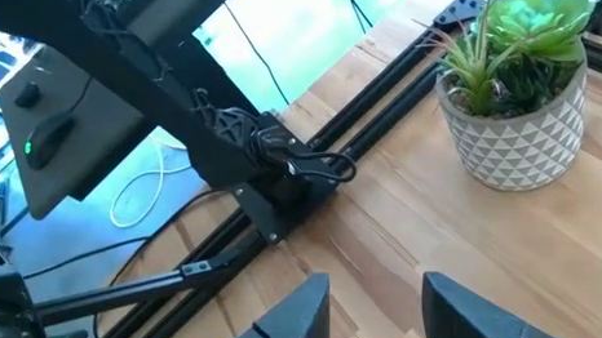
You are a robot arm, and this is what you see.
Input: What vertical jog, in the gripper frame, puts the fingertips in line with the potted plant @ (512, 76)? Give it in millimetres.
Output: It's 44 millimetres up.
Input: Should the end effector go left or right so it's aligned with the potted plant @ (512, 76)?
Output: Hmm, right.
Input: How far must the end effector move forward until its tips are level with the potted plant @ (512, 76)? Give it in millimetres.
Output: The potted plant @ (512, 76) is 274 millimetres ahead.
